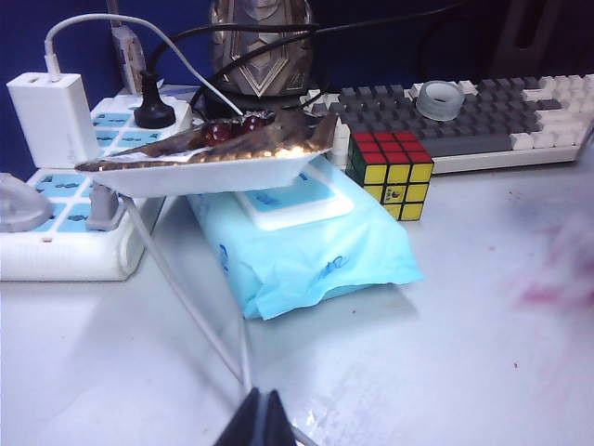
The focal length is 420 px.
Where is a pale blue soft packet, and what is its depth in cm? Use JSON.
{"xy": [316, 252], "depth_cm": 24.8}
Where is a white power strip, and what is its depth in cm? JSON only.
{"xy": [56, 233], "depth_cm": 28.1}
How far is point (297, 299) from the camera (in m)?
0.242
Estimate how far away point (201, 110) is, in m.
0.511
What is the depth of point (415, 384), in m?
0.234
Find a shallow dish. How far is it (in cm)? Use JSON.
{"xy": [224, 158], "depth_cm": 20.9}
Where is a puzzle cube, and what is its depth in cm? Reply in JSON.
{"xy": [392, 173], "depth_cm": 32.9}
